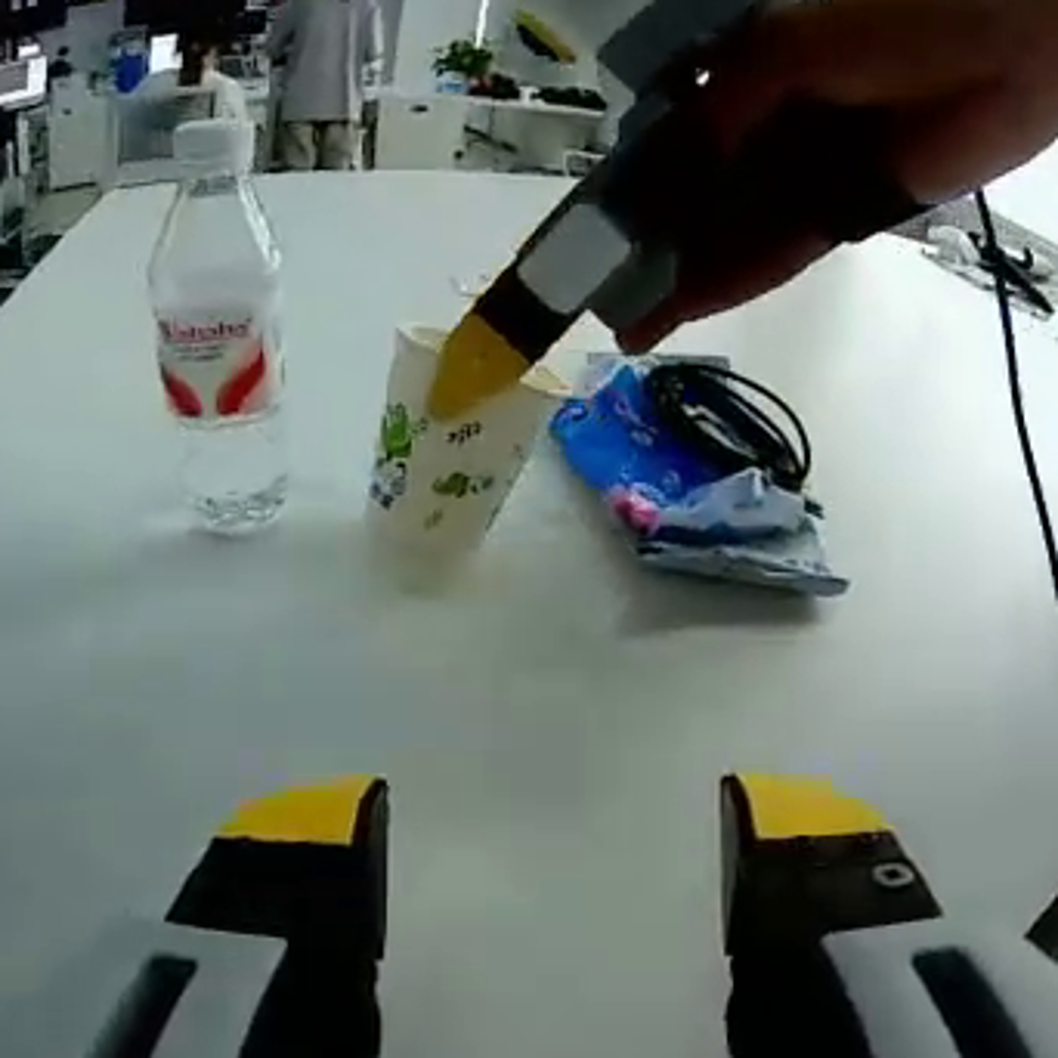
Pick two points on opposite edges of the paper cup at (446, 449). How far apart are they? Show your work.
Actual size ≈ 5.5 cm
Endpoints: (383, 426), (516, 475)
Apparent size = √((516 − 383)² + (475 − 426)²) = 142 px
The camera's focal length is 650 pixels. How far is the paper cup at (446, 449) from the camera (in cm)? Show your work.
Depth = focal length × actual size / apparent size = 650 × 5.5 / 142 = 25.2 cm
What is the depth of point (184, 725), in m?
0.195
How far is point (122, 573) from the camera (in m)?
0.241
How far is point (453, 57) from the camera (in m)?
3.132
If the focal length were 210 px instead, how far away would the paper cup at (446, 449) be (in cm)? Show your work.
Depth = focal length × actual size / apparent size = 210 × 5.5 / 142 = 8.1 cm
